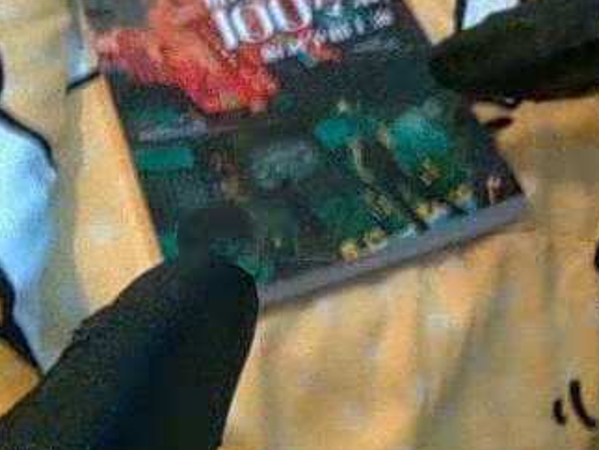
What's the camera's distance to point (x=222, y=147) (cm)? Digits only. 32.6
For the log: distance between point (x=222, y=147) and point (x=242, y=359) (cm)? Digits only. 23.0
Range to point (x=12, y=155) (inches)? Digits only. 11.5
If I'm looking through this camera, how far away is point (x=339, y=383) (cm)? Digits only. 29.7
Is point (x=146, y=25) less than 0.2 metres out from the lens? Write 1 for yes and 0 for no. 0
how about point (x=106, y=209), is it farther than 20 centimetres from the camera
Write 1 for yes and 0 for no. 1
